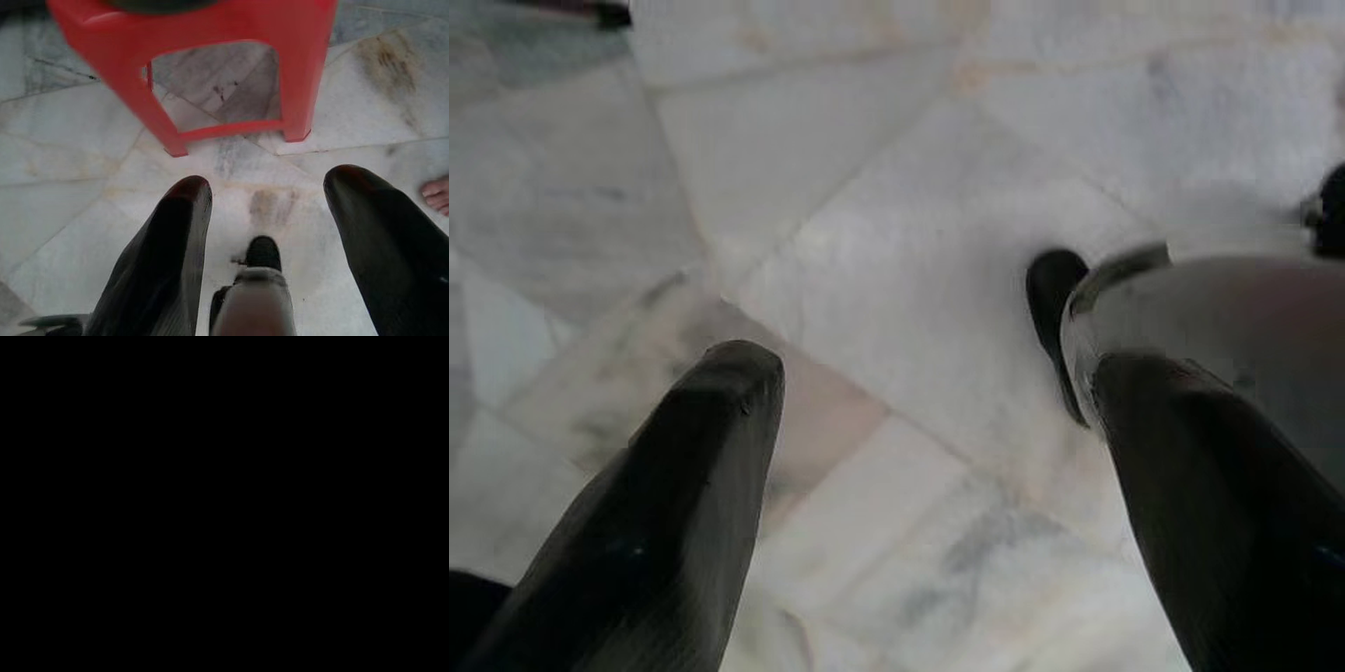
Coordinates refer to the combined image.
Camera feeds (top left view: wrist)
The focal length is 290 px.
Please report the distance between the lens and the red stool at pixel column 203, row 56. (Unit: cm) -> 70.6 cm
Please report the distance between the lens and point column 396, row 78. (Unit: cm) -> 63.9 cm
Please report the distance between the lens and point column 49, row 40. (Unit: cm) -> 81.3 cm
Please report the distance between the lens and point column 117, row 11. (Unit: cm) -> 23.6 cm
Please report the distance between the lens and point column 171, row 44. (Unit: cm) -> 26.3 cm
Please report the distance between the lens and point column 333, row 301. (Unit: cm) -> 59.8 cm
